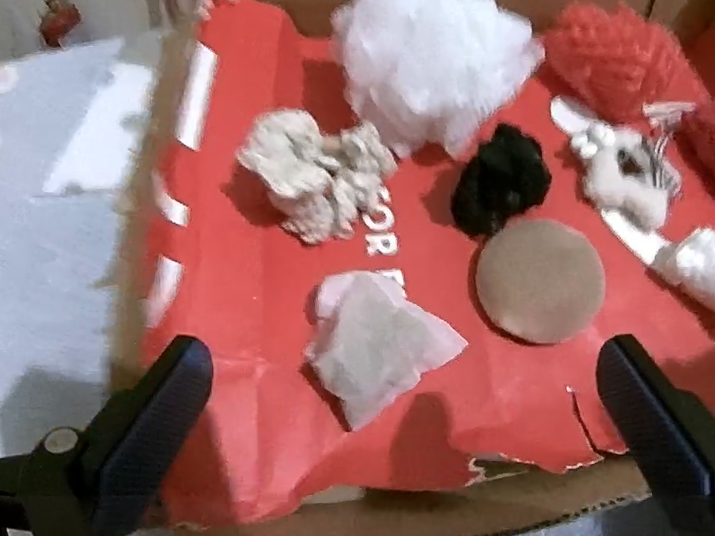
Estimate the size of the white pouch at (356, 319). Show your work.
Real span ≈ 5.1 cm
Edges: (325, 278), (410, 389)
Apparent span = √((410 - 325)² + (389 - 278)²) = 140 px
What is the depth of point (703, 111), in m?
0.242
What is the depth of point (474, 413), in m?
0.163
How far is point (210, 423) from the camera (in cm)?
13.7
